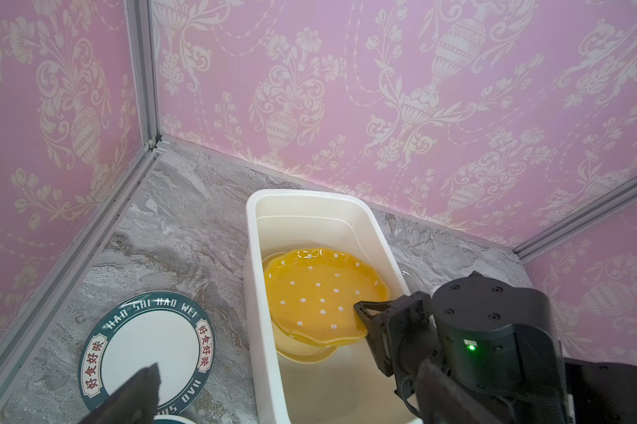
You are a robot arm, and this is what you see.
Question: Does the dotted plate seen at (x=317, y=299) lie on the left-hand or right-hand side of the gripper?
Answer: Right

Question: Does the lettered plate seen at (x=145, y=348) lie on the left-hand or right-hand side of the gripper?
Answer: Left

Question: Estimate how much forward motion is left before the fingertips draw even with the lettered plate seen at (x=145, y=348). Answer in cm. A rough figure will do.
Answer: 23 centimeters

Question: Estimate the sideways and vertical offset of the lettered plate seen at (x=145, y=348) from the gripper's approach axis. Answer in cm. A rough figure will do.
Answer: Left: 22 centimeters and down: 25 centimeters

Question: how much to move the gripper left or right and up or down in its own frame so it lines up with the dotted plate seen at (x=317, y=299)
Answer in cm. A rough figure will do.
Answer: Right: 5 centimeters and down: 18 centimeters

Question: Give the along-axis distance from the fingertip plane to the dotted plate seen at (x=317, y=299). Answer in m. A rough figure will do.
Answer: 0.25 meters

